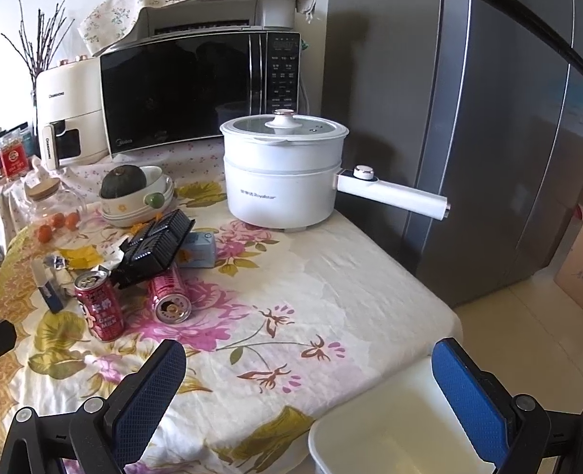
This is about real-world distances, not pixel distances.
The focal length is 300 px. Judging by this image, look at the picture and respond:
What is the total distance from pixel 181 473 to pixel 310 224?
446 millimetres

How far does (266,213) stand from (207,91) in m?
0.318

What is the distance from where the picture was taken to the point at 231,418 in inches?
9.61

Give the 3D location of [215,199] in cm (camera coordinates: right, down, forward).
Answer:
(-17.0, -8.4, 64.2)

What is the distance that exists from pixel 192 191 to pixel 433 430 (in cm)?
69.9

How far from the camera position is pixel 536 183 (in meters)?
0.564

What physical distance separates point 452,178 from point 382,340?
1.069 ft

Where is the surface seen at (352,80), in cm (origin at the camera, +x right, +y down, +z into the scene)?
(15.9, -42.9, 71.0)

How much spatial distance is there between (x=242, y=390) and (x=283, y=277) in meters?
0.190

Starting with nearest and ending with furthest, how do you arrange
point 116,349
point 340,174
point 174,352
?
point 174,352
point 116,349
point 340,174

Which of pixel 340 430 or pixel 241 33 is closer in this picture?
pixel 340 430

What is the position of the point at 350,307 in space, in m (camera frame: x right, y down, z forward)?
(0.079, 0.094, 0.380)

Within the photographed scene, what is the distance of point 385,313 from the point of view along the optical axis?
0.371 m

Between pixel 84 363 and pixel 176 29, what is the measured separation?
27.07 inches

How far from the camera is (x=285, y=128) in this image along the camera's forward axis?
0.501 metres

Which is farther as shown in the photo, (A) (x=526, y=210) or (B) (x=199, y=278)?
(A) (x=526, y=210)

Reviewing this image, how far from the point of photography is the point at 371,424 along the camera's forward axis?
1.244 ft

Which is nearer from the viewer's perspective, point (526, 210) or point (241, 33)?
point (241, 33)

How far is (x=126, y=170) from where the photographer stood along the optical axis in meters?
0.530

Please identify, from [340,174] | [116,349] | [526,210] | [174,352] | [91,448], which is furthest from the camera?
[526,210]

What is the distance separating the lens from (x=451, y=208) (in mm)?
509

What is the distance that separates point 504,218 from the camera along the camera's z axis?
0.585 m

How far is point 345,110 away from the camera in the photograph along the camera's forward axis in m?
0.782
